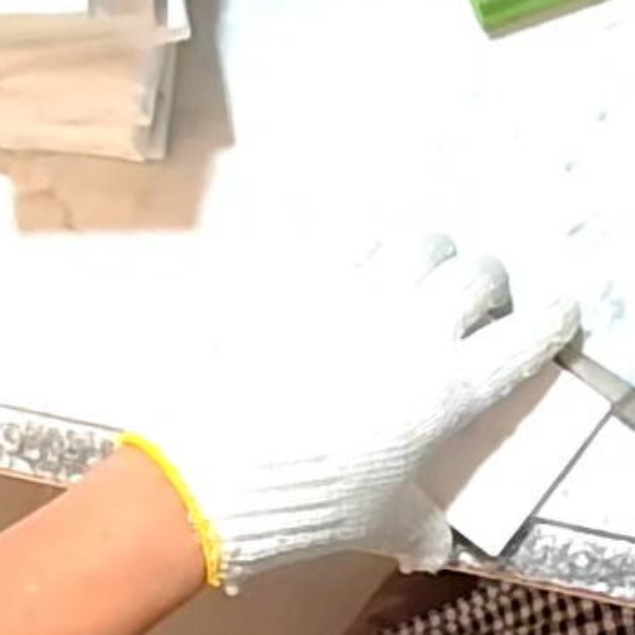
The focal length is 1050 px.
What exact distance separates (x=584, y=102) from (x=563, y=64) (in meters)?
0.02

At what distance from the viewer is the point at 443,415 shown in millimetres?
345

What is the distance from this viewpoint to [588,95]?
442mm

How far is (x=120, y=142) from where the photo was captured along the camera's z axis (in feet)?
1.42

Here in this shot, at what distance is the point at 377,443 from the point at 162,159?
0.18 meters

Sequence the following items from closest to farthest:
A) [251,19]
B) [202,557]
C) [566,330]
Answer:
1. [202,557]
2. [566,330]
3. [251,19]

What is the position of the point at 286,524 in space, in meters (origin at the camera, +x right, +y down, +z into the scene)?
(-0.009, 0.064, 0.319)

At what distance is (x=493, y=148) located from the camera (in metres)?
0.44

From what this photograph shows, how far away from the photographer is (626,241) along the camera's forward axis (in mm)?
424

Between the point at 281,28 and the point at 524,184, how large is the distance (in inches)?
4.90

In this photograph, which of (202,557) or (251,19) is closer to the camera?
(202,557)

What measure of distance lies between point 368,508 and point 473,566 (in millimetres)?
100

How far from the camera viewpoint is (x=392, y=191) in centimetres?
43.9

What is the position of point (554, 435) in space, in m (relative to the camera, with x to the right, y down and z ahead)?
(0.093, 0.046, 0.401)

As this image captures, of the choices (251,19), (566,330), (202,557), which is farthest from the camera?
(251,19)

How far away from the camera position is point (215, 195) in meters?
0.45

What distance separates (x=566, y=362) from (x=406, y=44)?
154 mm

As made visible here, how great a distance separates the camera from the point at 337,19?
469 millimetres

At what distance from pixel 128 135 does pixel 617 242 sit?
0.647 ft

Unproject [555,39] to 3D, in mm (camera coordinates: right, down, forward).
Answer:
(100, -114, 449)

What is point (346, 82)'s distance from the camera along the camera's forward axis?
1.507 feet
